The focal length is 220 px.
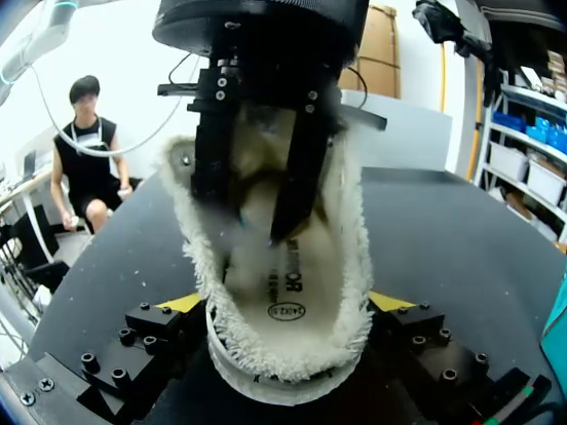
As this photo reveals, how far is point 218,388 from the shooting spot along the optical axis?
0.07m

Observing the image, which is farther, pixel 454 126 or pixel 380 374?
pixel 454 126

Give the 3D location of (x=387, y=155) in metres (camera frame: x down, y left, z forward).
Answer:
(-0.114, -0.205, 0.386)

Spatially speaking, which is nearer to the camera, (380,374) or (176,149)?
(380,374)

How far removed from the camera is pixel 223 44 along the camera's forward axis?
0.07 metres

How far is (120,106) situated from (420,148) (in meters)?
1.92

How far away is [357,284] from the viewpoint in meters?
0.08

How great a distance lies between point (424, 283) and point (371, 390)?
93 mm

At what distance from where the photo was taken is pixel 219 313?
0.246ft

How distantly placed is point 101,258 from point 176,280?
0.10 meters

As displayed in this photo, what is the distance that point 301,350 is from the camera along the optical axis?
2.81 inches

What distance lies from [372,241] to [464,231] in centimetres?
13.5

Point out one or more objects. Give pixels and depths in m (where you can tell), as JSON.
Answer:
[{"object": "shoe", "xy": [343, 272]}, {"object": "insole", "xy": [281, 283], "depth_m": 0.113}]

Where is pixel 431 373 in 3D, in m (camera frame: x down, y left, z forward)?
(0.047, -0.044, 0.039)

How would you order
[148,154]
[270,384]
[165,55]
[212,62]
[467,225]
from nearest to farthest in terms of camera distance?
[270,384], [212,62], [467,225], [165,55], [148,154]

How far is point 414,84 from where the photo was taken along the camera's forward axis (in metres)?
1.41

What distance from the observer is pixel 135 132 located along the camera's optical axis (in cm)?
134.5

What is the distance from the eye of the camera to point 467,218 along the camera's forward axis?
0.712 ft
